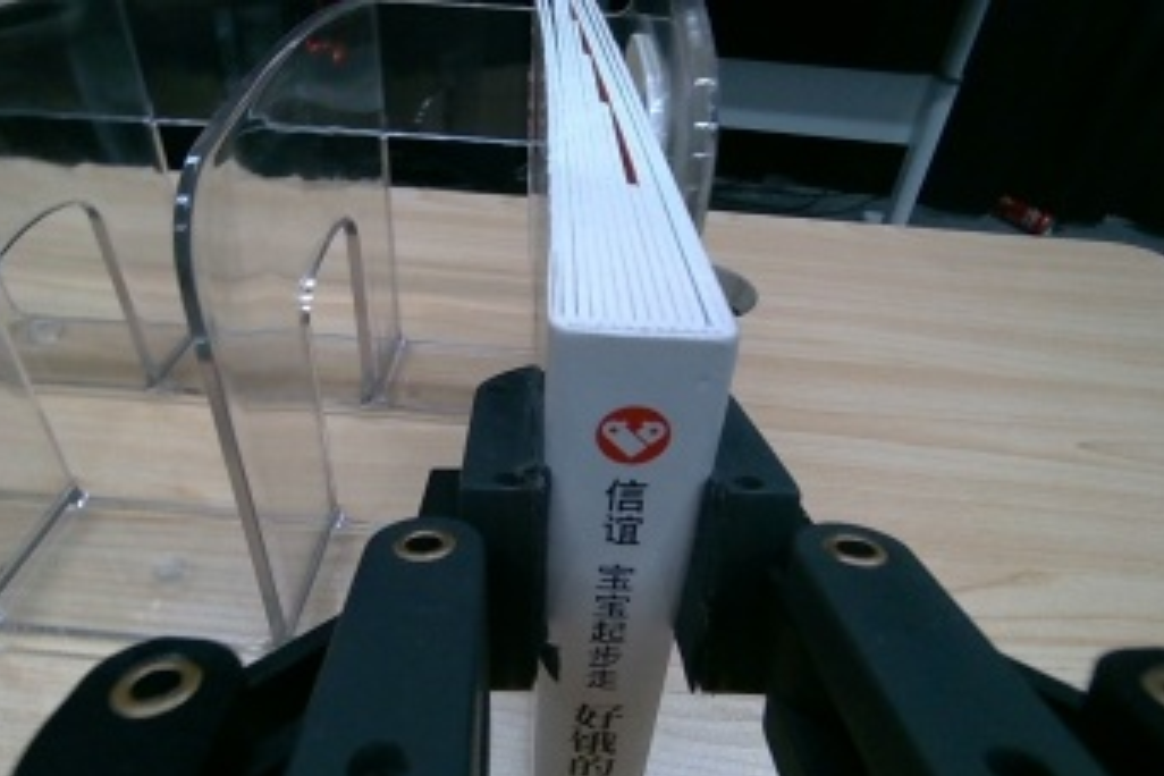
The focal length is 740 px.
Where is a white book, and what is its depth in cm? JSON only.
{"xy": [641, 318], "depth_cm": 6.9}
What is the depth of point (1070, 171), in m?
1.768
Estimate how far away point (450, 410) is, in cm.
26.6
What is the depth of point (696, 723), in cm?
17.9
